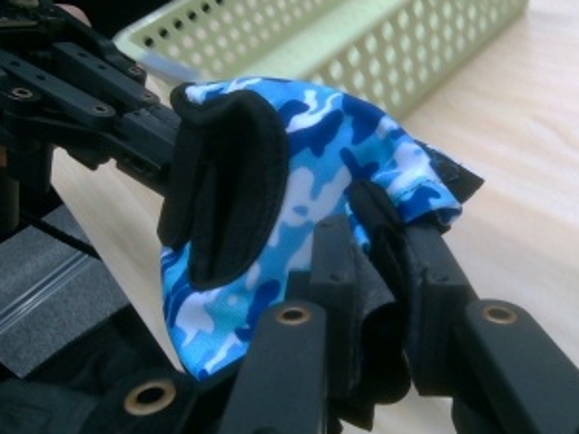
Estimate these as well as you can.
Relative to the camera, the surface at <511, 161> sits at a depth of 0.238 metres.
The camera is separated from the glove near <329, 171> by 0.093 metres.
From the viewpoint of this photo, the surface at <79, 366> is 0.417 metres away.
